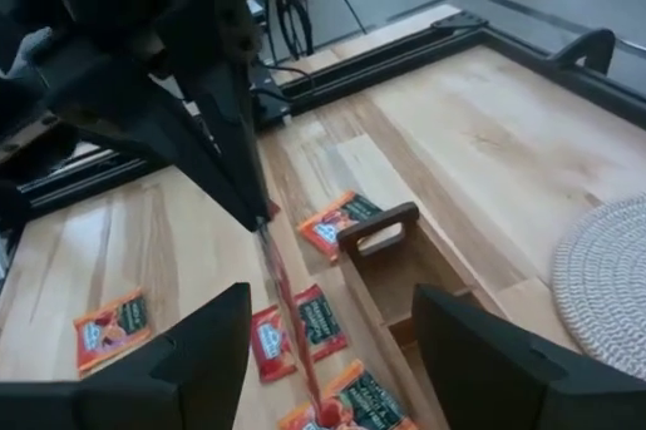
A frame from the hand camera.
what's the forward distance to the woven disc at (x=622, y=275) from the fingertips along the gripper's axis
(Unit: metres) No need to be exact. Answer in a sentence. -> Moving straight along its axis, the tool tip reaches the level of the woven disc at (x=622, y=275) after 0.17 meters.
Do we move right or left to line up with the woven disc at (x=622, y=275)? Answer in a sentence. -> For alignment with the woven disc at (x=622, y=275), the direction of travel is right.
